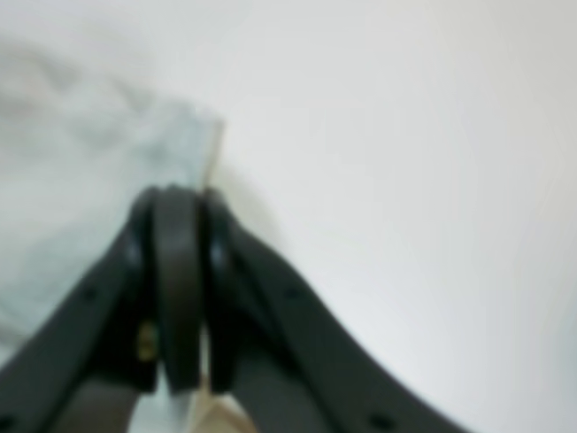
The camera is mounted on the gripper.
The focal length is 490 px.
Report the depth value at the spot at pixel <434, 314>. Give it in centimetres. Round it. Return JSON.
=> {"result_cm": 18}
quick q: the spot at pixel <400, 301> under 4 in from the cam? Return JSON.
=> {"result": false}
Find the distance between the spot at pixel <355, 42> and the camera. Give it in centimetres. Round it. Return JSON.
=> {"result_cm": 16}
